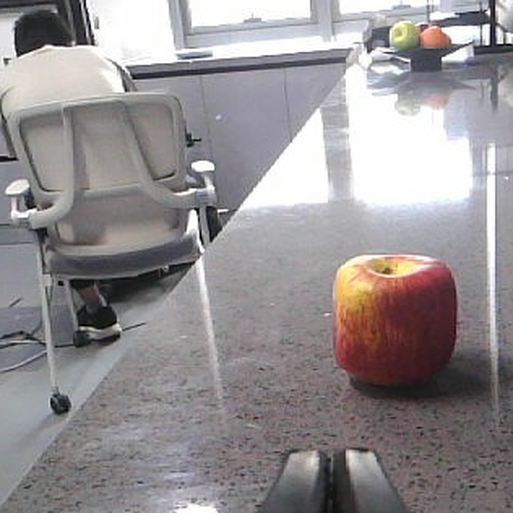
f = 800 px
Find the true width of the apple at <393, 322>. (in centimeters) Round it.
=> The physical width of the apple at <393, 322> comes out to 6cm.
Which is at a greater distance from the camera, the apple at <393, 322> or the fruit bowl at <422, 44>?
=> Looking at the apple at <393, 322> and the fruit bowl at <422, 44>, the one further back is the fruit bowl.
